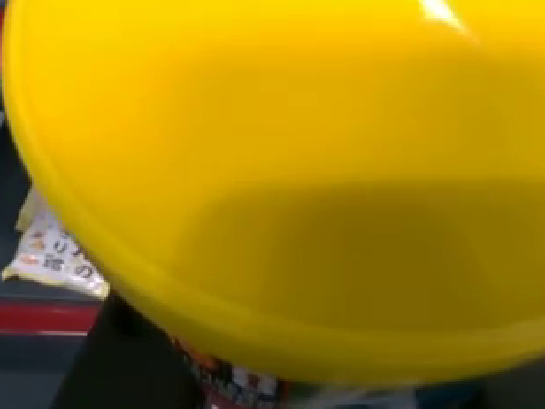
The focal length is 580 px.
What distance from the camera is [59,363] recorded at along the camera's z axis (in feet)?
3.427

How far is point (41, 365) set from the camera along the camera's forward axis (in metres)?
1.042

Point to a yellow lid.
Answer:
(384, 114)

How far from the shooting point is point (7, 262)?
2.365ft

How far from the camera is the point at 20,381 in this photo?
3.359ft
